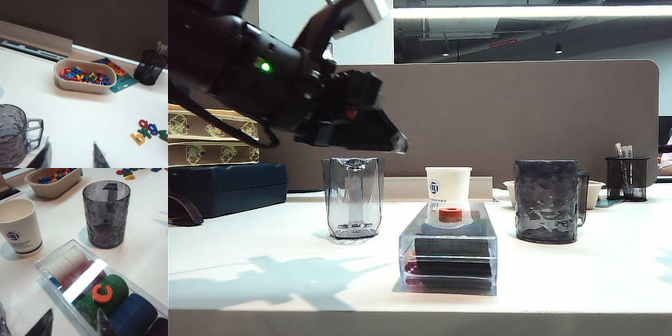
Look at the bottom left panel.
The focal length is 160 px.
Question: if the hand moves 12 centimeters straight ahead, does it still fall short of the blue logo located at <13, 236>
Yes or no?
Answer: Yes.

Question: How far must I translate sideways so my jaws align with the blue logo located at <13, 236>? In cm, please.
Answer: 11.4 left

